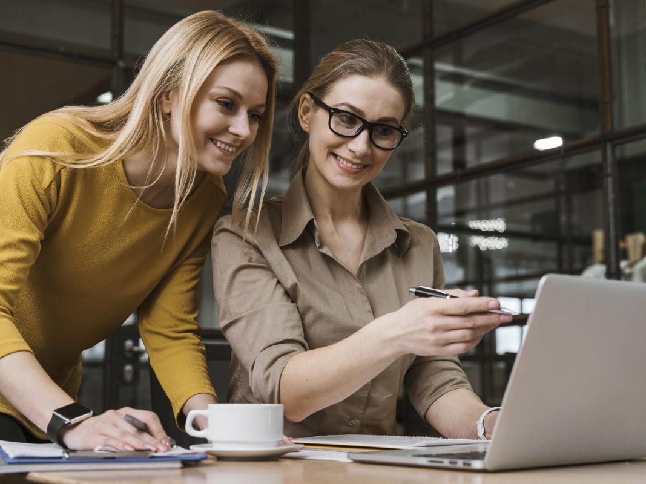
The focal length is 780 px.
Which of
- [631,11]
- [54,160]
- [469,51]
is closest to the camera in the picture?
[54,160]

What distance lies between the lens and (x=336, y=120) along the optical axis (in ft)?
5.05

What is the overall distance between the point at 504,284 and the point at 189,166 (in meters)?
4.07

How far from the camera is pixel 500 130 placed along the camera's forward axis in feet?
16.0

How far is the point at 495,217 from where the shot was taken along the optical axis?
17.3 feet

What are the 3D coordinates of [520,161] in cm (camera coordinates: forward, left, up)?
(411, -104, 42)

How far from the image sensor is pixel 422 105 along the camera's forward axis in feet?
15.1

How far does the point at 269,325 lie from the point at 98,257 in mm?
415

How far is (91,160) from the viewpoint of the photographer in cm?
142

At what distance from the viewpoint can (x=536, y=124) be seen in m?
5.00

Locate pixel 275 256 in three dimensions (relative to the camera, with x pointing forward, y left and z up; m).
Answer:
(1.47, 0.09, -0.03)

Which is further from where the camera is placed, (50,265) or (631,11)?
(631,11)

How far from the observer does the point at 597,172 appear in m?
4.12

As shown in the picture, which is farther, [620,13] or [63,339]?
[620,13]

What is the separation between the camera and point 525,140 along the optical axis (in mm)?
4851

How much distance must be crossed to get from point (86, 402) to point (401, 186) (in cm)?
220

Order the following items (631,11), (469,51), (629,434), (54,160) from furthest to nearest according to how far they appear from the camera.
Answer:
(469,51), (631,11), (54,160), (629,434)

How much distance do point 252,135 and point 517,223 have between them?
4.40 metres

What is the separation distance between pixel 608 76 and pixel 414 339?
10.1ft

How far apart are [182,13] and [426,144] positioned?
61.9 inches

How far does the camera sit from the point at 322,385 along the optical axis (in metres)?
1.20

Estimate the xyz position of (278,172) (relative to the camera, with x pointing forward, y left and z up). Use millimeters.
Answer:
(4929, 282, 437)

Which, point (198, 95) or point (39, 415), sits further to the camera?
point (198, 95)
